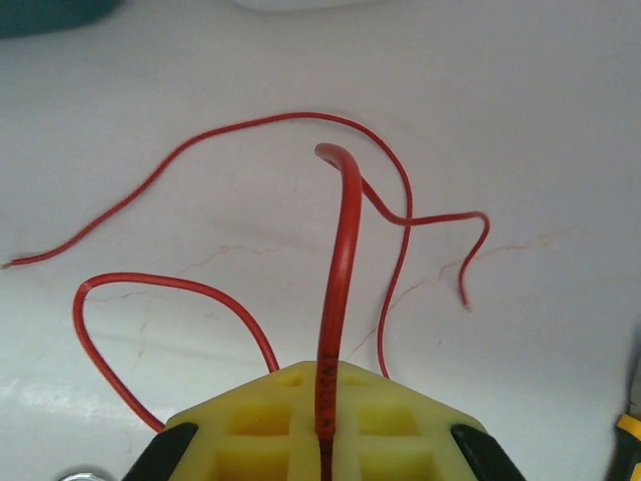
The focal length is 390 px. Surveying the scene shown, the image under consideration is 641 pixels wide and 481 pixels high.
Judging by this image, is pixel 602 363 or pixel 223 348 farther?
pixel 602 363

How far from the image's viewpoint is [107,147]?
8.47 inches

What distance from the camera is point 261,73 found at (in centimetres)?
22.8

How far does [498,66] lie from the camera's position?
0.839 ft

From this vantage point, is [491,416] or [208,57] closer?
[208,57]

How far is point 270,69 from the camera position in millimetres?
229

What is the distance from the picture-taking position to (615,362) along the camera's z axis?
286 mm

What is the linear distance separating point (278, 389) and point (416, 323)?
195 millimetres

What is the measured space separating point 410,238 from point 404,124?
0.07 m

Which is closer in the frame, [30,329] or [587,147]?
[30,329]

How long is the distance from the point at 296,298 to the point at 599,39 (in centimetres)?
27.1

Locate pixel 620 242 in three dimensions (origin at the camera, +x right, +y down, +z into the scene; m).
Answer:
(0.218, 0.001, 0.281)

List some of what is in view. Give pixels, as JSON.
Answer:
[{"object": "red cable", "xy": [341, 251]}]

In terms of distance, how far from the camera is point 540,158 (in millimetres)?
265

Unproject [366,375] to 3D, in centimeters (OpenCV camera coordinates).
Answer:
(1.0, 2.8, 8.2)

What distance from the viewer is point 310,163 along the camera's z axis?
9.32 inches

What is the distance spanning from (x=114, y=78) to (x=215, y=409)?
0.21 metres

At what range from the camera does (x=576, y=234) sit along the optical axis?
0.27 metres
